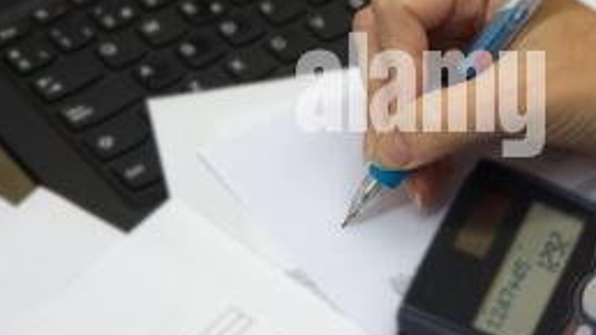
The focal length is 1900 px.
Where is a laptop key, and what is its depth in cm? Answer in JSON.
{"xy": [98, 102], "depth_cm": 65.5}
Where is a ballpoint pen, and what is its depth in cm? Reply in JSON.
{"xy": [509, 17], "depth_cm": 61.9}
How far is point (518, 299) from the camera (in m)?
0.60
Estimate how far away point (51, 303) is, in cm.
61.0
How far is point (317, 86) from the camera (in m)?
0.66
